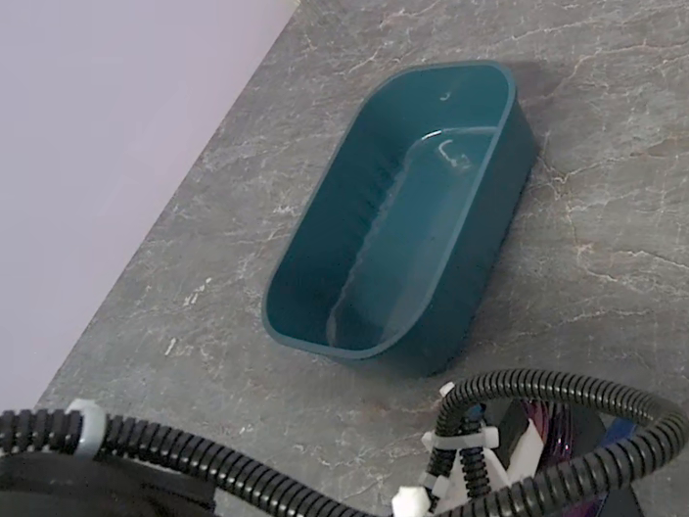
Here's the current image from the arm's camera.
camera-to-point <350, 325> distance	0.553 metres
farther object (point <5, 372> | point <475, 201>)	point <5, 372>
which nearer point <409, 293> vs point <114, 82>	point <409, 293>
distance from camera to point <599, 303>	0.414 metres
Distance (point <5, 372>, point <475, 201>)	0.581 metres
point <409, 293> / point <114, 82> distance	0.492 metres
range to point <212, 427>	0.609 metres
